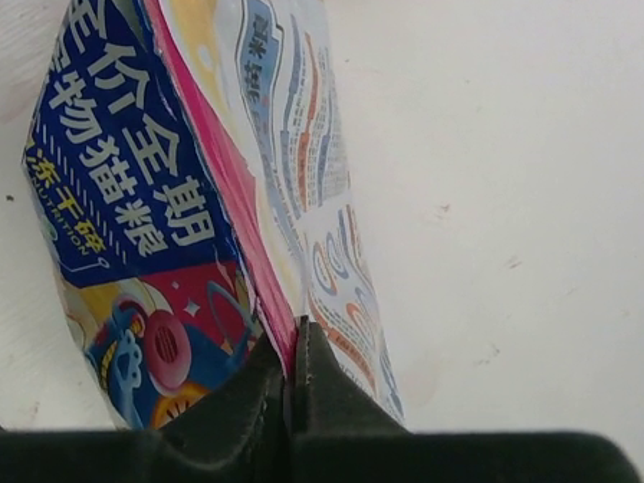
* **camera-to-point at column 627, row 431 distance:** 0.55 m
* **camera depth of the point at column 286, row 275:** 0.14 m
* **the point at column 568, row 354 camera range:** 0.52 m
